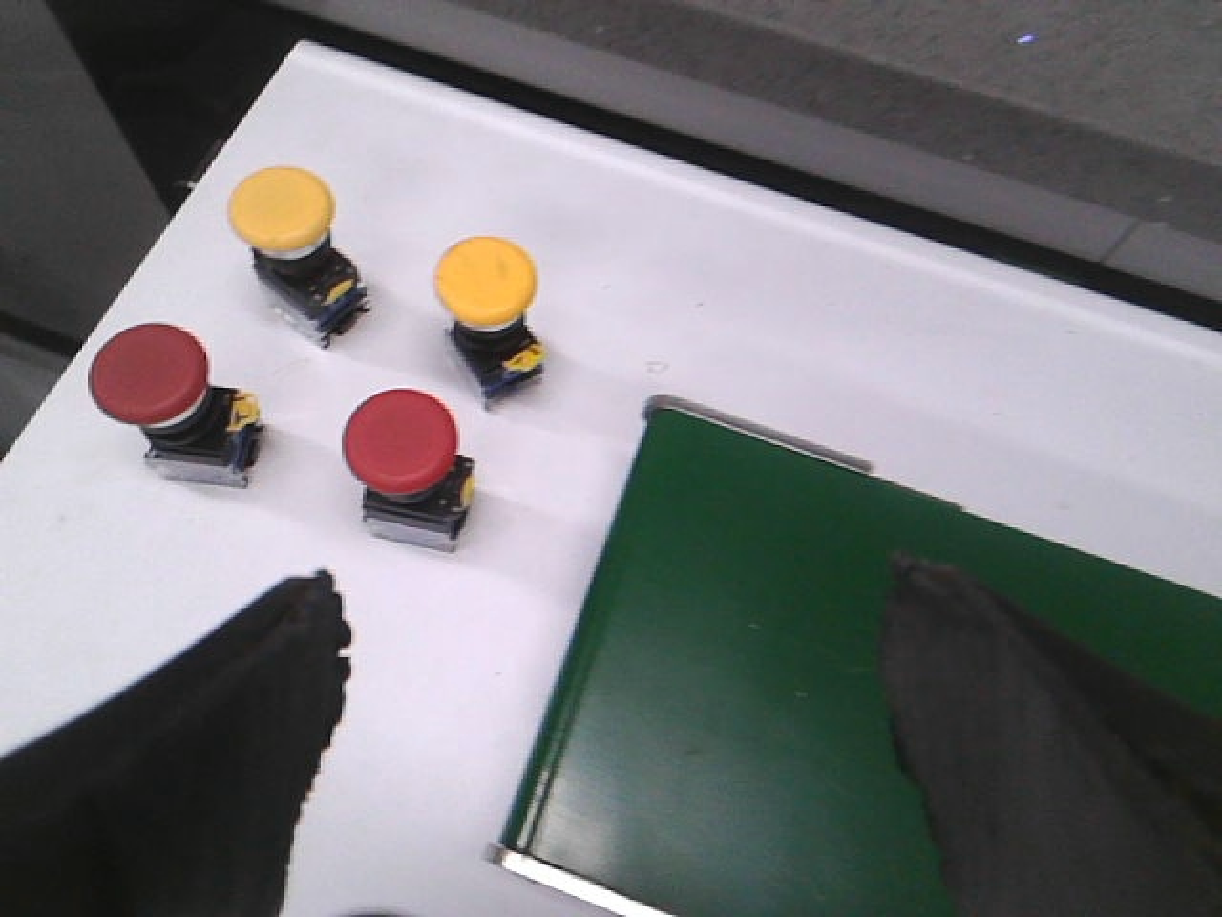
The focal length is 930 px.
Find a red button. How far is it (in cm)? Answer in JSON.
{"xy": [401, 438], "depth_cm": 30.9}
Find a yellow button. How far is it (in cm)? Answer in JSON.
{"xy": [485, 281], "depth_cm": 34.0}
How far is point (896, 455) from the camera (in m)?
0.401
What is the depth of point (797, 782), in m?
0.280
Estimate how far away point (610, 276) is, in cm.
43.3
